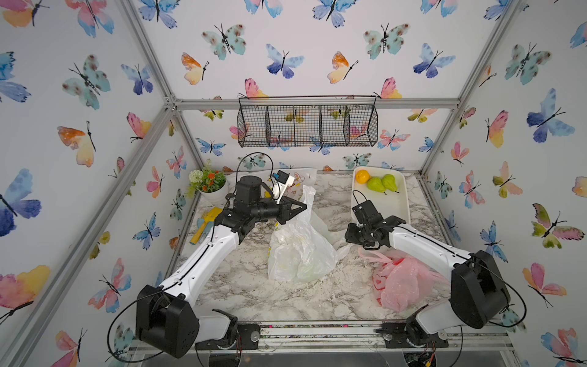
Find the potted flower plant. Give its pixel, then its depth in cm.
(210, 183), 98.5 cm
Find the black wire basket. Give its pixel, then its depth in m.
(335, 120), 0.999 m
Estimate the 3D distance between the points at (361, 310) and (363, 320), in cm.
3.2
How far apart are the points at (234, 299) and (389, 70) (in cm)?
103.0
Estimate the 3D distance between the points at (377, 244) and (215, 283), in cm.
66.4
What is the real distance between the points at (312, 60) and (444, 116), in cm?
62.9
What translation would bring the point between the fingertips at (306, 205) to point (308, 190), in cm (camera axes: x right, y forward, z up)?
0.9, 3.7, 5.1
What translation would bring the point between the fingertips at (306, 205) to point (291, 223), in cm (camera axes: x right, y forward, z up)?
-5.0, 2.7, -5.9
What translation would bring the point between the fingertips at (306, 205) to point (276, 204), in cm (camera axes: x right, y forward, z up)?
-8.7, -6.4, 0.8
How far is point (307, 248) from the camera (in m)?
0.81
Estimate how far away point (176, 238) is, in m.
1.02
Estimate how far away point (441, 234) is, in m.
1.02
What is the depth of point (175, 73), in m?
0.88
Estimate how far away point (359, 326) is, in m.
0.79
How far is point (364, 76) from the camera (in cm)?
89.8
